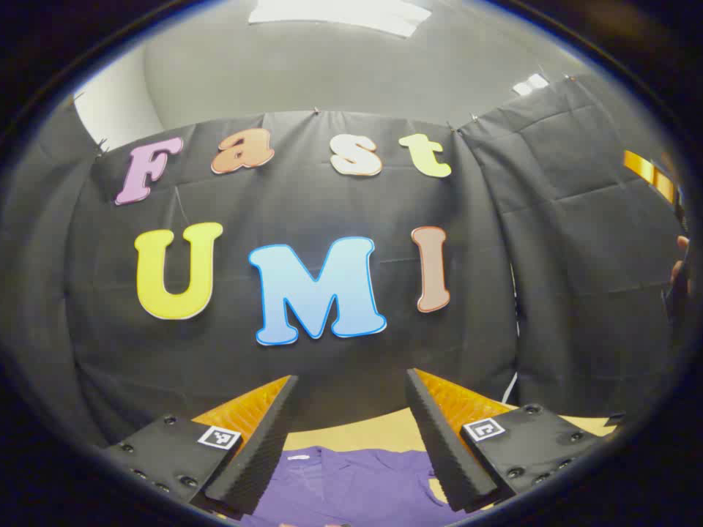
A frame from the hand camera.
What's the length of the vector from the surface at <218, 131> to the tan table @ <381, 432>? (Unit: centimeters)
Around 160.3 cm.

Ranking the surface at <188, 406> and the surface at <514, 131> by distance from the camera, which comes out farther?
The surface at <514, 131>.

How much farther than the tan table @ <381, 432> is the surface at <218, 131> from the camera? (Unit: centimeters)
Around 25.3 cm.

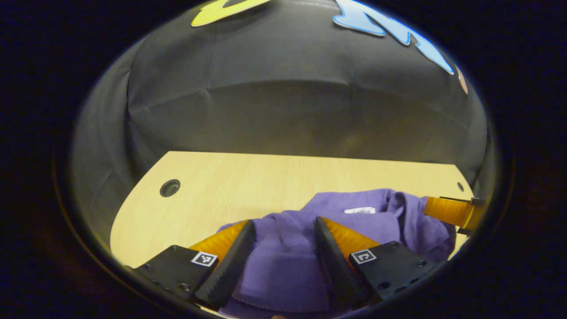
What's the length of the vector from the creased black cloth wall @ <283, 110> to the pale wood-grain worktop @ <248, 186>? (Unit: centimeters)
Around 20.1 cm.

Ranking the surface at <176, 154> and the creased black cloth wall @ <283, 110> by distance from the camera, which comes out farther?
The surface at <176, 154>.

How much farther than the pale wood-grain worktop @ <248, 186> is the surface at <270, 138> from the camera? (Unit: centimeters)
Around 7.8 cm.

